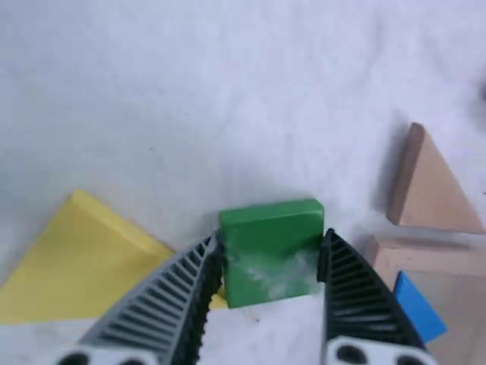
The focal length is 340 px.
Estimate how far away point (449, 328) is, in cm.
13.9
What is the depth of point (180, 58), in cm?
10.6
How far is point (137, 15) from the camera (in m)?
0.102
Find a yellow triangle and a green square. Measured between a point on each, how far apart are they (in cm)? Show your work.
Yellow triangle: pixel (77, 263), depth: about 12.1 cm
Green square: pixel (270, 243), depth: about 11.4 cm
Gap in the image plane: about 6.8 cm
Depth gap = 12.1 - 11.4 = 0.7 cm
Total distance = sqrt(gap in the image plane^2 + depth gap^2) = sqrt(6.8^2 + 0.7^2) = 6.8 cm
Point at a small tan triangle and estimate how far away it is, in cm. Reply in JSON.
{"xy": [428, 187], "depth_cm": 11.2}
